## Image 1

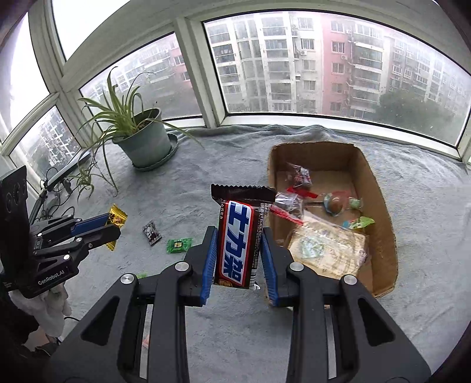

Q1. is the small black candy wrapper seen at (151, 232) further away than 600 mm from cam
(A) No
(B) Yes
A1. (A)

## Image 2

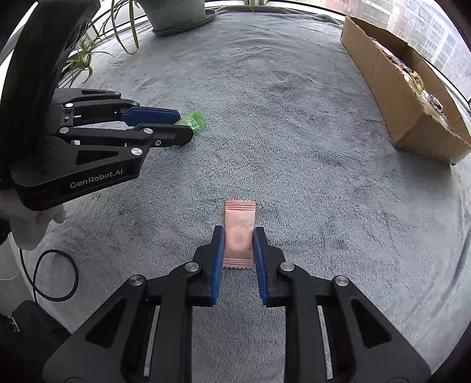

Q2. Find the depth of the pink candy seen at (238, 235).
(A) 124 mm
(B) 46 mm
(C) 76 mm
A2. (A)

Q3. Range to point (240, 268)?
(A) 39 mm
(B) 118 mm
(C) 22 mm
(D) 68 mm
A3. (B)

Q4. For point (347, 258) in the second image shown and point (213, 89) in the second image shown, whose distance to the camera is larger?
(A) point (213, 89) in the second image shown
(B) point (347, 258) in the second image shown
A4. (A)

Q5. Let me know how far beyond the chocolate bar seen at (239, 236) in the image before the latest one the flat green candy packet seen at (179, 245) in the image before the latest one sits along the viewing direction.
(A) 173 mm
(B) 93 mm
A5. (A)

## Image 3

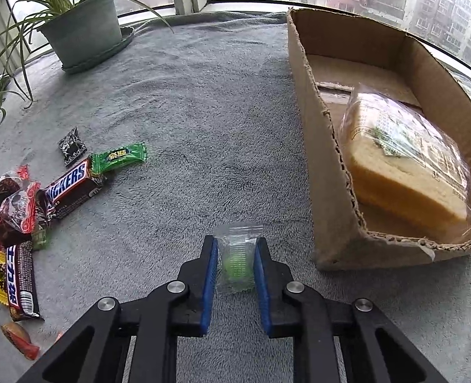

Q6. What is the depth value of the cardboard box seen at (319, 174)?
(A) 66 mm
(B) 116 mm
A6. (B)

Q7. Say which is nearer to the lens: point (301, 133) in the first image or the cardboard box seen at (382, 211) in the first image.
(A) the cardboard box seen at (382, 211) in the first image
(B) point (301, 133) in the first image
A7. (A)

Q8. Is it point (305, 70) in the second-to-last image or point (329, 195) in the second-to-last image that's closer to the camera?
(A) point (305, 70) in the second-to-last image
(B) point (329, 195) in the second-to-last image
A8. (B)

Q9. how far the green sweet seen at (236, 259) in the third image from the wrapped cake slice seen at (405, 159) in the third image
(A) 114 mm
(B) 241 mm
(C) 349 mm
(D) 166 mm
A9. (A)

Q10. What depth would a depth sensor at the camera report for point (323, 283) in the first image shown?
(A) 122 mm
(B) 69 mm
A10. (B)

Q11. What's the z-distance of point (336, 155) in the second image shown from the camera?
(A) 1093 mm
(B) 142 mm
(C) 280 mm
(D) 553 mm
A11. (B)

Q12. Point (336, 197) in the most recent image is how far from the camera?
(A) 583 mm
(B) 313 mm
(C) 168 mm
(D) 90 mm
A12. (D)

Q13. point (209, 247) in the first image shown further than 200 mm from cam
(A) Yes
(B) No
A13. (B)

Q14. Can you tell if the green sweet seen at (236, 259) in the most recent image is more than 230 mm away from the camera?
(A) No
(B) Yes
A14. (A)

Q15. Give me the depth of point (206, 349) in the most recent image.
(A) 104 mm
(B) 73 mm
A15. (A)

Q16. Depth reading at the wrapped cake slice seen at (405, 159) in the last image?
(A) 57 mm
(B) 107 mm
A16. (B)

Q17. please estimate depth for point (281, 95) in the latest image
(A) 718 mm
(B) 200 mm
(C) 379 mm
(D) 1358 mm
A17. (B)

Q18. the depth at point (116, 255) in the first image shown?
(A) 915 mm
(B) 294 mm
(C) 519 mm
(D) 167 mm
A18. (B)

